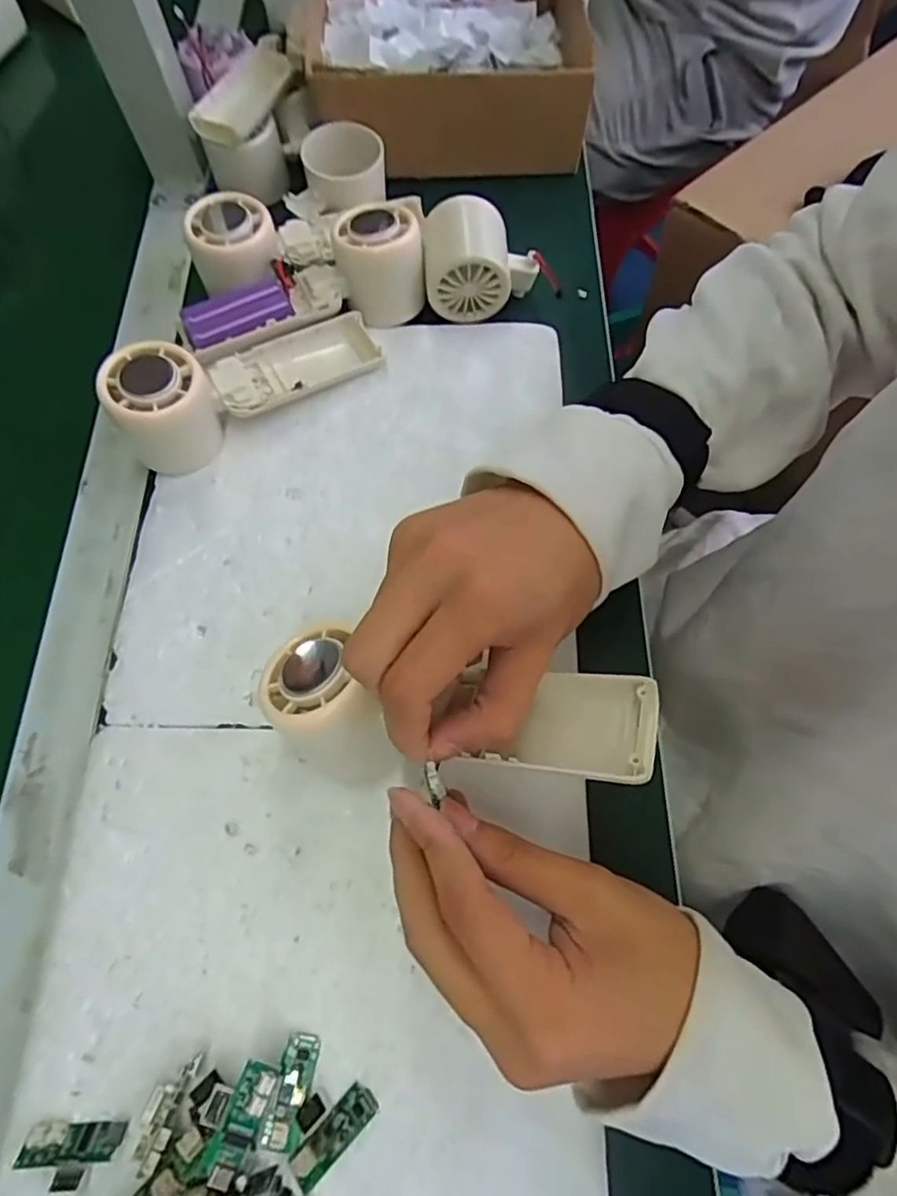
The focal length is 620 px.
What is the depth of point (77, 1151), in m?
0.25
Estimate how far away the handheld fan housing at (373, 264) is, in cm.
41.2
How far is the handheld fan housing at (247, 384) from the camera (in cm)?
37.7
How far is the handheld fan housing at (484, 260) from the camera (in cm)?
41.5
